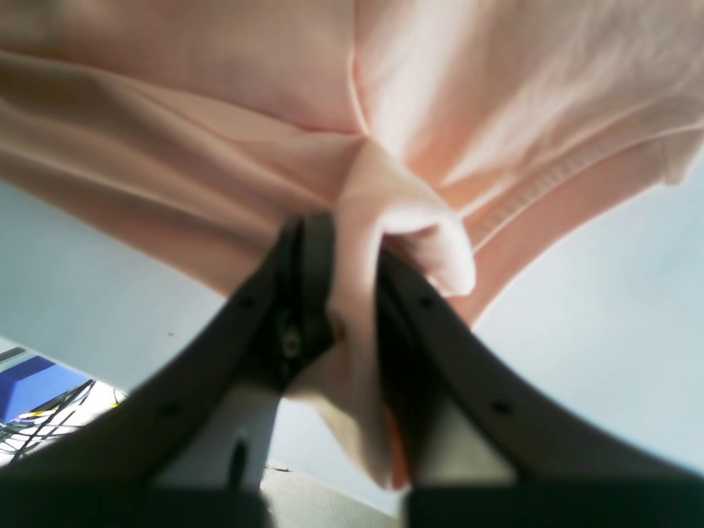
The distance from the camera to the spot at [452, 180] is 0.145m.
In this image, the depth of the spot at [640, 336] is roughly 0.170m.
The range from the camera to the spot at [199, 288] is 0.164m.
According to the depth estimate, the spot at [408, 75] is 0.134m from the camera.
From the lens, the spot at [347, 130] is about 0.135m away.
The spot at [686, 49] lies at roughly 0.136m from the camera.
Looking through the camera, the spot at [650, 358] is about 0.172m away.
